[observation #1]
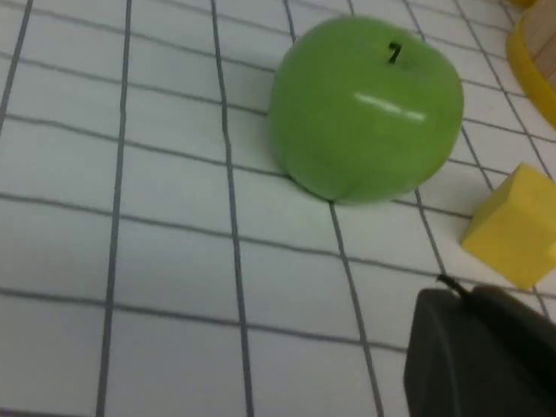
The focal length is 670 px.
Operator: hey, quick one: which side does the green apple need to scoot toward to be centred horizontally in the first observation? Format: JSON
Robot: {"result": "left"}
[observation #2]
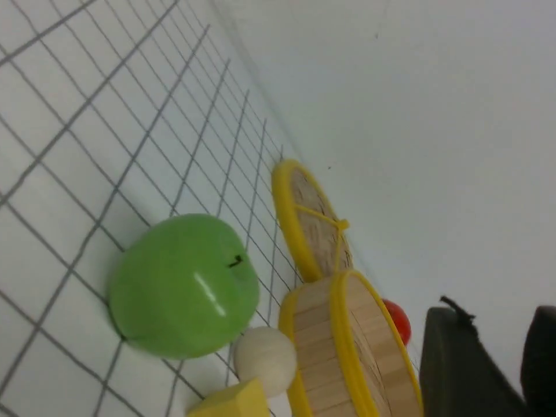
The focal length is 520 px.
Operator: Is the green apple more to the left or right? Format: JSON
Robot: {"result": "left"}
